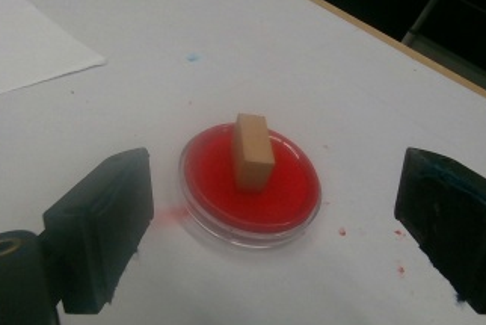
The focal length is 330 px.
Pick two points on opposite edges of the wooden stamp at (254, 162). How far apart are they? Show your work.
Actual size ≈ 4.0 cm
Edges: (254, 115), (254, 191)
Apparent size = 191 - 115 = 76 px
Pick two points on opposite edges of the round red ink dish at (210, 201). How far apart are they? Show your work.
Actual size ≈ 7.4 cm
Edges: (181, 172), (318, 201)
Apparent size = sqrt((318 - 181)^2 + (201 - 172)^2) = 140 px
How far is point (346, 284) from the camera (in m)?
0.164
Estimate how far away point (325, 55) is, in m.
0.347
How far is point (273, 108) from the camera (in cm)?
25.4
